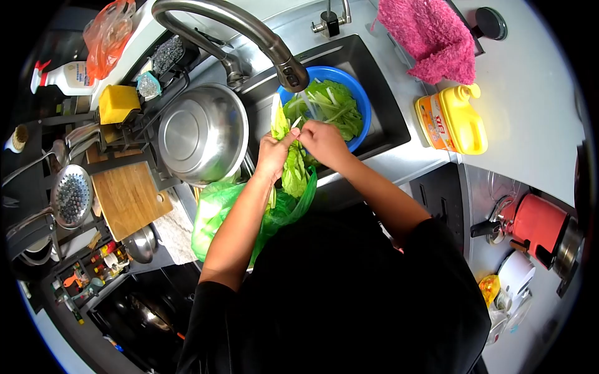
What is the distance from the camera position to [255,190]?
38.0 centimetres

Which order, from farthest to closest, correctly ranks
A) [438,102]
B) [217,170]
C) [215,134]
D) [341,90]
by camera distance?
1. [341,90]
2. [217,170]
3. [215,134]
4. [438,102]

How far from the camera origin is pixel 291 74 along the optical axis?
0.235 m

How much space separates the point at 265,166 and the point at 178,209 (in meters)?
0.464

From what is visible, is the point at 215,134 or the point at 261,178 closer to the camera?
the point at 261,178

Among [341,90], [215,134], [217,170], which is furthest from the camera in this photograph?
[341,90]

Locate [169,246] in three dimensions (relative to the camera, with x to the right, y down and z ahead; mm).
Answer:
(-564, 257, 686)

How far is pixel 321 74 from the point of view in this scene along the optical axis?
1.877ft

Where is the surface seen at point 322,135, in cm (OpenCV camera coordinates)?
(5.2, -10.7, 37.4)

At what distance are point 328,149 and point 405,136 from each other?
28.6cm

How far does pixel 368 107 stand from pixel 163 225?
902mm

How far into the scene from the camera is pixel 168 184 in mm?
531

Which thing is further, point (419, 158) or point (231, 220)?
point (419, 158)

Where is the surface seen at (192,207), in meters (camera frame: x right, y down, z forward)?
(-0.377, 0.069, 0.621)

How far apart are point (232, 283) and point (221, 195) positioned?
0.244 metres

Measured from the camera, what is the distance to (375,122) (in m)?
0.653

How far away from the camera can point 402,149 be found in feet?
1.570

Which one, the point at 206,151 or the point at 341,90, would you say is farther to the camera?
the point at 341,90

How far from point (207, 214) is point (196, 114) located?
273mm

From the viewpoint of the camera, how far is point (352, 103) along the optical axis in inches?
23.06

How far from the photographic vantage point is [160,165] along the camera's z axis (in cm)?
55.9

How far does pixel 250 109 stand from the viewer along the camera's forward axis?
679mm

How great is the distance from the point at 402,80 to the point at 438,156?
0.816 ft
